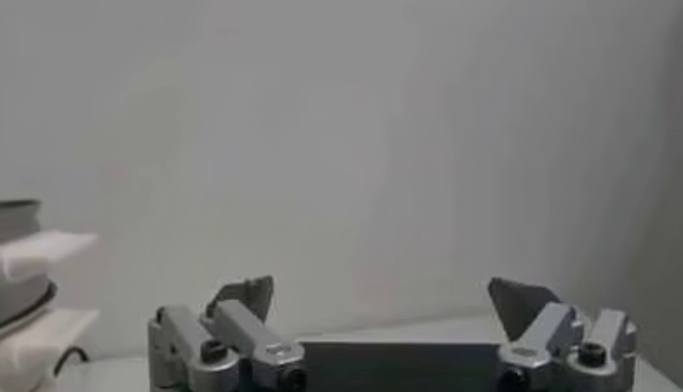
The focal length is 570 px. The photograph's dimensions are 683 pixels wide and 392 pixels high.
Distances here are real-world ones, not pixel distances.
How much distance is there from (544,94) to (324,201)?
0.291m

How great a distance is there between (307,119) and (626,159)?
38.5cm

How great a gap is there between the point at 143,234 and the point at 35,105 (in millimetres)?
202

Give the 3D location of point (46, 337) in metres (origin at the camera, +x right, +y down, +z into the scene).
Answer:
(-0.190, 0.090, 0.378)

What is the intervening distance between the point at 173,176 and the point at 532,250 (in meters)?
0.442

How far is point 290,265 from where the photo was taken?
70.4cm

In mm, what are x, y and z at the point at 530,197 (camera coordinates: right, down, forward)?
(227, 1, 681)

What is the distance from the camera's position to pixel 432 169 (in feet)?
2.234

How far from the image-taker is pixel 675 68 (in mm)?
655

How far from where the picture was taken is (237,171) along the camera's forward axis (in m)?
0.690

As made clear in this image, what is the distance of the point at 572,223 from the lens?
2.242ft

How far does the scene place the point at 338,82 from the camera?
2.200ft

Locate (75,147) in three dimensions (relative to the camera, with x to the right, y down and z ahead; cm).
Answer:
(-32.1, -6.0, 69.2)

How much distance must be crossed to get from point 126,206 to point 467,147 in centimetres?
41.8

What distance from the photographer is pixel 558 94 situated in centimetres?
66.3

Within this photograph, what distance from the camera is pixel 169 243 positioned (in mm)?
705

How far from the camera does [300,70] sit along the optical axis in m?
0.670

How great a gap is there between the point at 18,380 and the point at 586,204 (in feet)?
1.952
